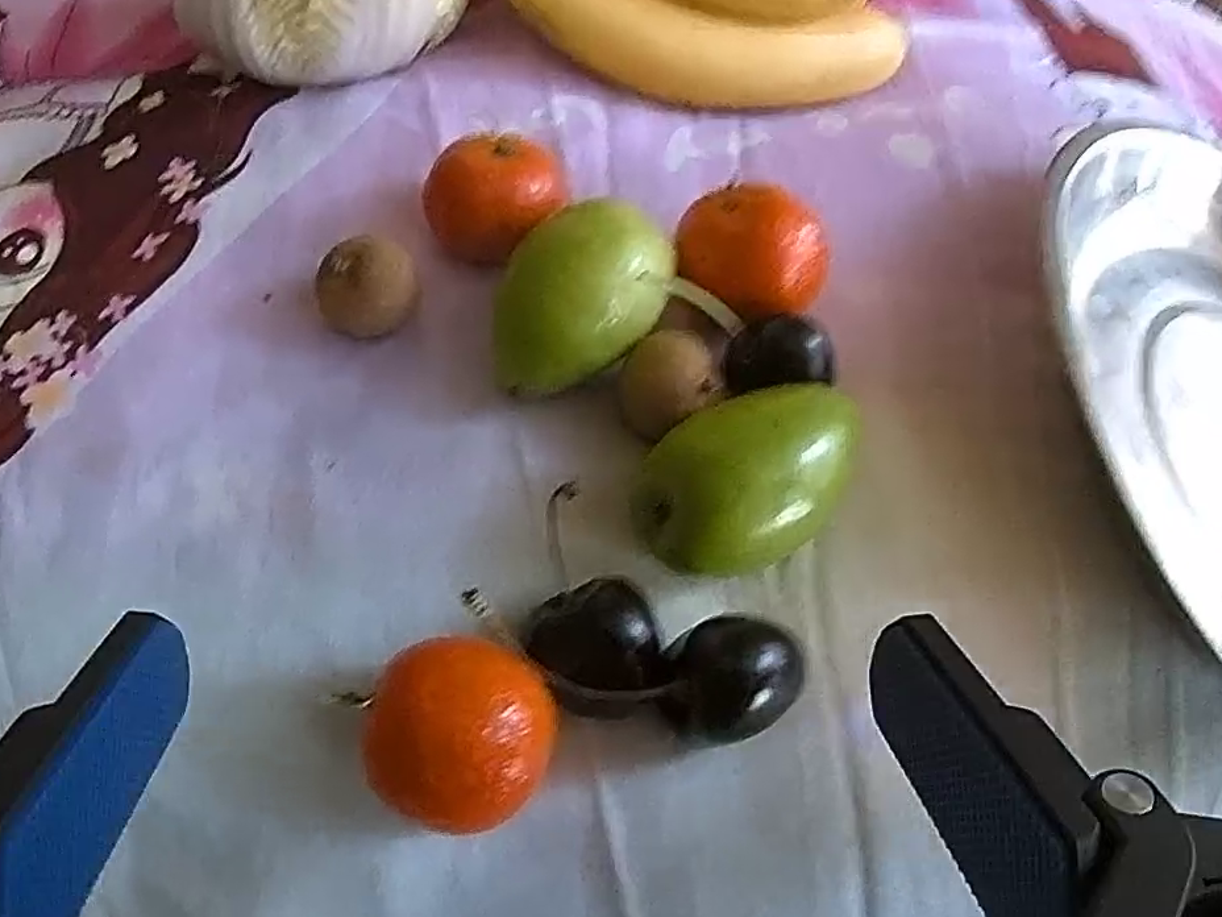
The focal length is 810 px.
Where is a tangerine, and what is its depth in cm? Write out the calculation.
Pixel: (751, 248)
Opposite edges: (692, 204), (818, 292)
Apparent size = √((818 - 692)² + (292 - 204)²) = 154 px
Real size ≈ 4.0 cm
Depth = focal length × real size / apparent size = 810 × 4.0 / 154 = 21.0 cm
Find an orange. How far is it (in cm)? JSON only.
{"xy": [458, 741], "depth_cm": 12.6}
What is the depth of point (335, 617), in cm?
16.6
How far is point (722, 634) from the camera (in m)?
0.145
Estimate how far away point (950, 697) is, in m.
0.083
